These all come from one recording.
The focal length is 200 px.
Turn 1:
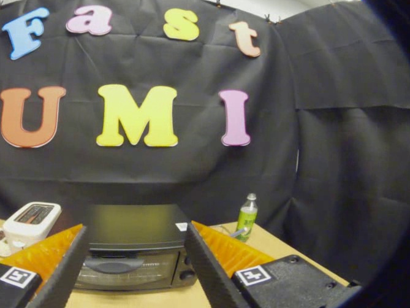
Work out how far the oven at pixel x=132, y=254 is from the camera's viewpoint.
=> The depth is 0.296 m.
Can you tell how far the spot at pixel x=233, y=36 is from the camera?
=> Approximately 1.033 m.
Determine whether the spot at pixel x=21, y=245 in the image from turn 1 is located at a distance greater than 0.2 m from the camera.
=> yep
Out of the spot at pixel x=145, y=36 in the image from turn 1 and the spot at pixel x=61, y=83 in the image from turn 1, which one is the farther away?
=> The spot at pixel x=145, y=36 in the image from turn 1, it's more distant.
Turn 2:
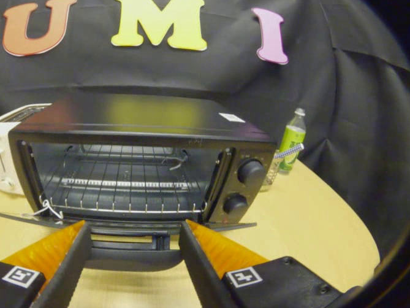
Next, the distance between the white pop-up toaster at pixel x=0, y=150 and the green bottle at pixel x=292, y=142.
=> Approximately 0.646 m.
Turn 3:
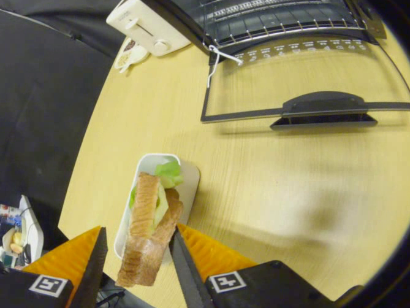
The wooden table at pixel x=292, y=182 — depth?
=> Looks like 0.189 m.
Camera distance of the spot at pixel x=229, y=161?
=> 0.233 m.
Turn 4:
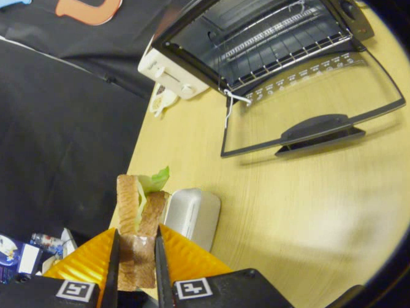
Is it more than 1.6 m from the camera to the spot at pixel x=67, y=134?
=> nope
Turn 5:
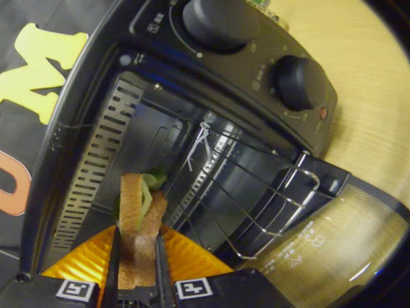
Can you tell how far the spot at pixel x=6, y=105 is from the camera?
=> The camera is 0.407 m from the spot at pixel x=6, y=105.
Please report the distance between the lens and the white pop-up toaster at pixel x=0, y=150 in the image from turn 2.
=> About 0.196 m.
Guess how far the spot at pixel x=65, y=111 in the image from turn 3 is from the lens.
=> Roughly 0.681 m from the viewpoint.
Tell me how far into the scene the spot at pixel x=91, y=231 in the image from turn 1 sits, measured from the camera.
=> Its depth is about 0.321 m.
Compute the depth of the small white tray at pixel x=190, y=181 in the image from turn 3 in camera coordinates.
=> Looks like 0.224 m.
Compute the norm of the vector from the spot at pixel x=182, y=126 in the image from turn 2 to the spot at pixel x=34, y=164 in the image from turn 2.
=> Around 0.192 m, point to point.
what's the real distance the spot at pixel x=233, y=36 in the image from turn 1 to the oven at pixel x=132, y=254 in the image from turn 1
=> I'd say 1.293 m.
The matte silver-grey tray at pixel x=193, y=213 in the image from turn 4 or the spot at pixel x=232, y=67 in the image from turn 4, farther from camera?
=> The spot at pixel x=232, y=67 in the image from turn 4, by depth.
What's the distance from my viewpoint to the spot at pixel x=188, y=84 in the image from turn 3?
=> I'd estimate 0.314 m.
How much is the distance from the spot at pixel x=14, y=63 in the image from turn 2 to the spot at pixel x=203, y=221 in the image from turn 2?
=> Roughly 0.818 m.
